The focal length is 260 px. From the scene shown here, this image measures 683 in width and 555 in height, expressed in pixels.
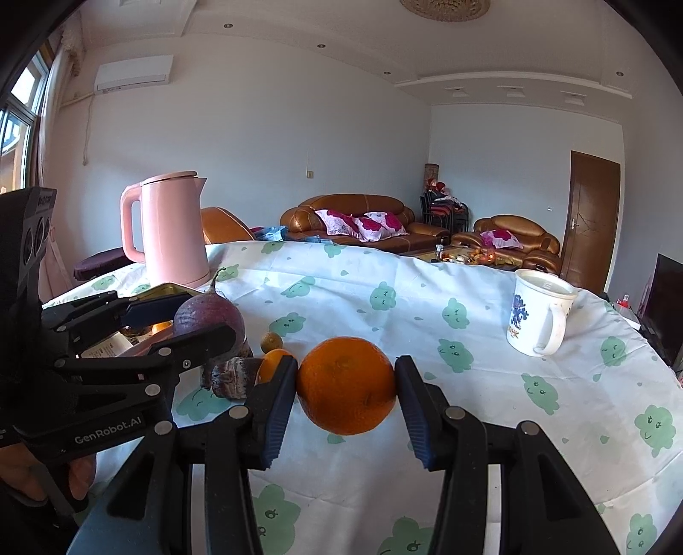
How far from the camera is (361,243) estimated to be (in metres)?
2.507

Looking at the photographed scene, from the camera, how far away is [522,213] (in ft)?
10.618

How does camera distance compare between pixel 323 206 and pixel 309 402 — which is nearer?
pixel 309 402

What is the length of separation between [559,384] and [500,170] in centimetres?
434.6

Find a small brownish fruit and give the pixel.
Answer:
[272,341]

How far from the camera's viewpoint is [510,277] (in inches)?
15.62

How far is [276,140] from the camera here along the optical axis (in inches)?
97.40

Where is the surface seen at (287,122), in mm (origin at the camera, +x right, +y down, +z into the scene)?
(-655, -1950, 2465)

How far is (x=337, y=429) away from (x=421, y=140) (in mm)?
4989

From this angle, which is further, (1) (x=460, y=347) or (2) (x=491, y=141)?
(2) (x=491, y=141)

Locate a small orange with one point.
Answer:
[273, 363]

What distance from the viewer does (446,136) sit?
381.7 centimetres

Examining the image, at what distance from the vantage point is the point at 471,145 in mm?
3537

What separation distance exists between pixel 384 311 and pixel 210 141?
8.641 feet

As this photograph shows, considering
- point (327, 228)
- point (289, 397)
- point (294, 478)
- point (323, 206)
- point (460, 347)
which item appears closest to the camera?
point (289, 397)

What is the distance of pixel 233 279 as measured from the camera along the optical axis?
1.610ft

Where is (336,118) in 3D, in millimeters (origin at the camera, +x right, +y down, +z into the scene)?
(-110, -2258, 2837)

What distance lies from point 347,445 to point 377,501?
54mm

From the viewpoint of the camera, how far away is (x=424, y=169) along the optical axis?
4.246 metres
